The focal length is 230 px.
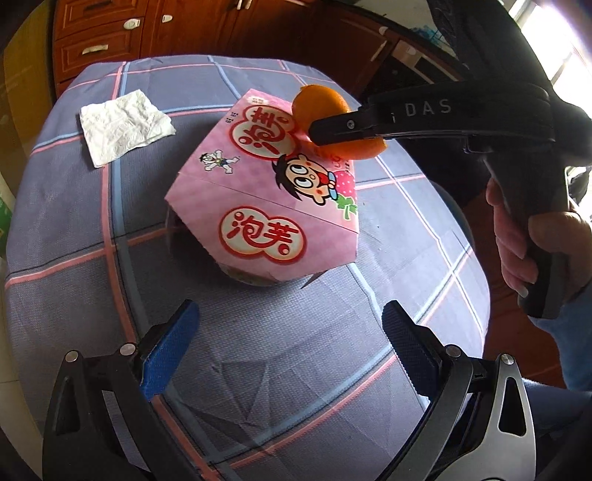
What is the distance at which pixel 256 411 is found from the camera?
0.105 meters

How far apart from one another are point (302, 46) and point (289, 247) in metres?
1.231

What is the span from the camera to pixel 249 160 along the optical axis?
13.5 cm

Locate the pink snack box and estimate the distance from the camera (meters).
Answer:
(266, 207), 0.122 meters

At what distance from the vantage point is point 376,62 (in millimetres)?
628

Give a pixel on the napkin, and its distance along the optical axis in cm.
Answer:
(122, 130), 15.9 cm

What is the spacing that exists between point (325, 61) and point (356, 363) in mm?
1130

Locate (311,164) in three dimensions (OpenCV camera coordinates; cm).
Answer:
(1.6, -5.4, 15.4)

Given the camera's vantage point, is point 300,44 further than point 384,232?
Yes

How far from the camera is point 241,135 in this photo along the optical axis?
145mm

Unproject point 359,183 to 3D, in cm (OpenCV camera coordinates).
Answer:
(7.9, -6.5, 24.4)

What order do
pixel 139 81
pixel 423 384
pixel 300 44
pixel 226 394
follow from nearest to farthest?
pixel 423 384 → pixel 226 394 → pixel 139 81 → pixel 300 44

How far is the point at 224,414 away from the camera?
98 mm

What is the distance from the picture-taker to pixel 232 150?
0.444 ft

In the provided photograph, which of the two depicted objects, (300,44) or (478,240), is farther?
(300,44)

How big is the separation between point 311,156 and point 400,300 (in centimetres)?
14.5

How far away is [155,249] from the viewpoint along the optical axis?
0.130m

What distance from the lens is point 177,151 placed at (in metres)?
0.176

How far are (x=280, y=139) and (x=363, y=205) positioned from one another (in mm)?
115
